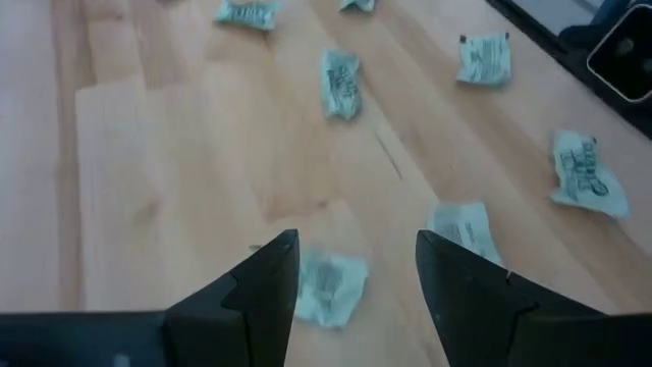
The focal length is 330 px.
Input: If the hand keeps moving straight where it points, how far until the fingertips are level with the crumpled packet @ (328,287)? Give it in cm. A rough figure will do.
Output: 3
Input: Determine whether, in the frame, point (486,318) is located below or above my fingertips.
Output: Below.
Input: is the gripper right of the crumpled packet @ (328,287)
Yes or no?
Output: Yes.
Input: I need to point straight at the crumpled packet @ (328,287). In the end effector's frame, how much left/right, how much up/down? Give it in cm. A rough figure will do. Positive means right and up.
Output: -1, -4
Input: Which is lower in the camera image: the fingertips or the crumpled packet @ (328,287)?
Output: The crumpled packet @ (328,287).
